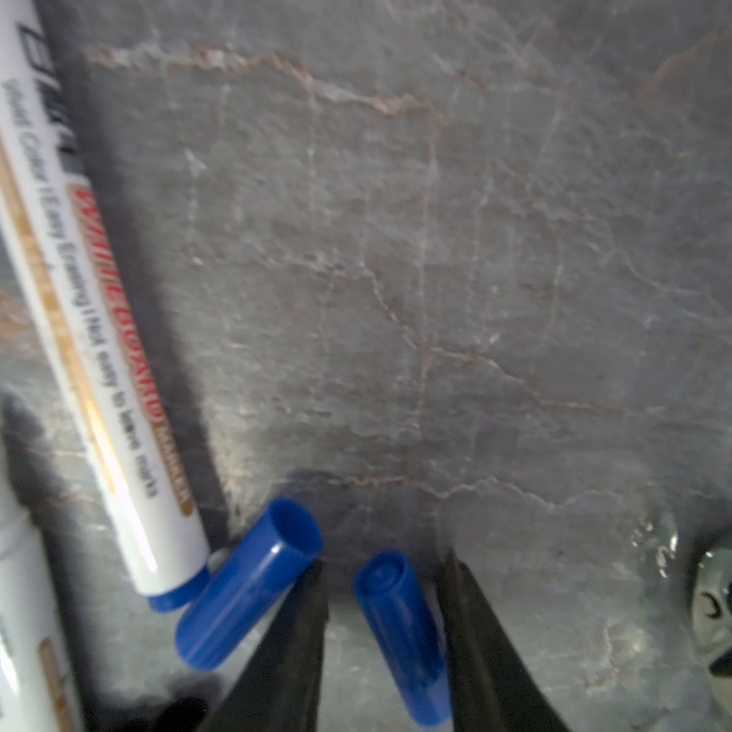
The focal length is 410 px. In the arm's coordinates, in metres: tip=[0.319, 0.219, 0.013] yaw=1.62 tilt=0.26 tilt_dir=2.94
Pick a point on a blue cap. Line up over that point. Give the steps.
Blue cap: pixel (401, 633)
Where the gripper would land: (380, 586)
Error right in the image ≈ 0.004 m
Error up in the image ≈ -0.004 m
Image right, in the arm's axes = (cos(yaw), sin(yaw)) = (cos(1.62), sin(1.62)) = (-0.049, 0.999)
Image up, in the arm's axes = (-sin(yaw), cos(yaw)) = (-0.999, -0.049)
Move = error right × image right + error up × image up = 0.004 × (-0.049, 0.999) + (-0.004) × (-0.999, -0.049) = (0.004, 0.004) m
New position = tip + move = (0.319, 0.219) + (0.004, 0.004) = (0.323, 0.223) m
Distance to move = √(0.004² + 0.004²) = 0.006 m
Lined up before moving (within 0.02 m)? 0.006 < 0.02, so yes
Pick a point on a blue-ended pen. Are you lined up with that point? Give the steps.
Blue-ended pen: pixel (77, 285)
Where the gripper would land: (380, 586)
Error right in the image ≈ -0.051 m
Error up in the image ≈ 0.065 m
Image right, in the arm's axes = (cos(yaw), sin(yaw)) = (cos(1.62), sin(1.62)) = (-0.049, 0.999)
Image up, in the arm's axes = (-sin(yaw), cos(yaw)) = (-0.999, -0.049)
Move = error right × image right + error up × image up = -0.051 × (-0.049, 0.999) + 0.065 × (-0.999, -0.049) = (-0.062, -0.054) m
New position = tip + move = (0.319, 0.219) + (-0.062, -0.054) = (0.257, 0.165) m
Distance to move = √((-0.062)² + (-0.054)²) = 0.082 m
Lined up (within 0.02 m)? 0.082 ≥ 0.02, so no
